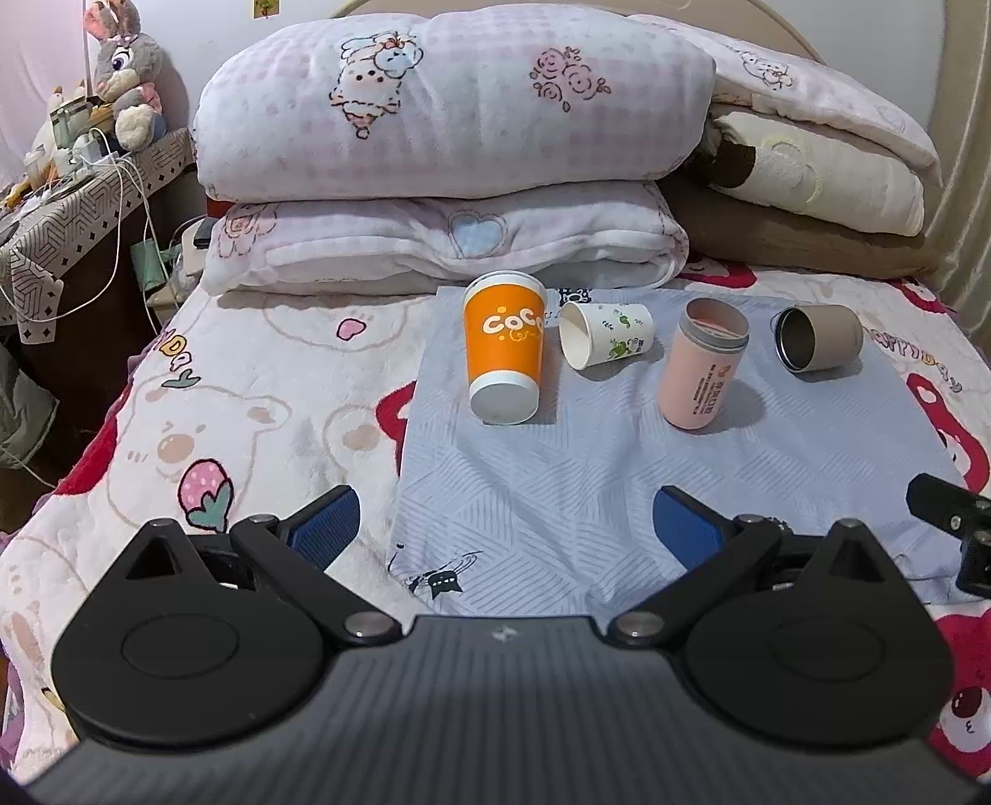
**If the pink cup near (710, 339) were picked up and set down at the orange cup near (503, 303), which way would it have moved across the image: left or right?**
left

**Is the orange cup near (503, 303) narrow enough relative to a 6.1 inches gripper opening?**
yes

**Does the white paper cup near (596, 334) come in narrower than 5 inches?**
yes

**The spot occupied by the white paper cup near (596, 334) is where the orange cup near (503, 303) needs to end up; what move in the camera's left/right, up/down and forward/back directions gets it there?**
3.4 inches to the right, 1.1 inches down, 0.1 inches back

